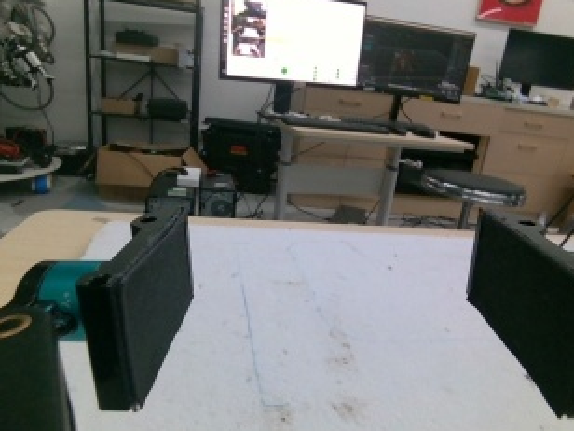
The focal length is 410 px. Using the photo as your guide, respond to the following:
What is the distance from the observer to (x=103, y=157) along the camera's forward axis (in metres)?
2.437

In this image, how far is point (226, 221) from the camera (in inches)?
19.67

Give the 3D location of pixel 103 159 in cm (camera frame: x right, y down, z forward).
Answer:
(-110.5, -33.7, 243.8)

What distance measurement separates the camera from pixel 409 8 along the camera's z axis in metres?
2.923

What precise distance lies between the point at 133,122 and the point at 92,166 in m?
0.493

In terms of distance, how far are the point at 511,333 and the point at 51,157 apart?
309.2 cm

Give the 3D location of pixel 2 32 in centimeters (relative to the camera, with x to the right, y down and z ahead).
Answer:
(-168.8, -108.5, 239.1)

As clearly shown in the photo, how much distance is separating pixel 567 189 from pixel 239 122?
95.98 inches

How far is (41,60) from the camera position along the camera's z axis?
100.40 inches

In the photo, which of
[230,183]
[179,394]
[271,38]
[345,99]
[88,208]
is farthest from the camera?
[345,99]

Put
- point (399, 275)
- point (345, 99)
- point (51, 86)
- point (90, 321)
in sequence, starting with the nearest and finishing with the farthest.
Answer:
point (90, 321) < point (399, 275) < point (345, 99) < point (51, 86)

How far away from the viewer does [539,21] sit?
295.9 cm

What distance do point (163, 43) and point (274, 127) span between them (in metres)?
1.076

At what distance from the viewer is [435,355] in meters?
0.263

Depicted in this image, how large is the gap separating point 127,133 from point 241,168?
98.9cm

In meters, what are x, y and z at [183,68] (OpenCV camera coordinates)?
(-0.742, -1.058, 2.896)

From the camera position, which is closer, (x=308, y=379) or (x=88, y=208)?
(x=308, y=379)

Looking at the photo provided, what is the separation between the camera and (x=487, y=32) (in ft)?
9.798

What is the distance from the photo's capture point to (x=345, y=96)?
2.598 metres

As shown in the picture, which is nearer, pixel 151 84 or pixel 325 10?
pixel 325 10

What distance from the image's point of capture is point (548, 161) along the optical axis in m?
2.842

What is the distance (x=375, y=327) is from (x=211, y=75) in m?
2.997

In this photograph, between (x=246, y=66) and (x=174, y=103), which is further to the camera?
(x=174, y=103)
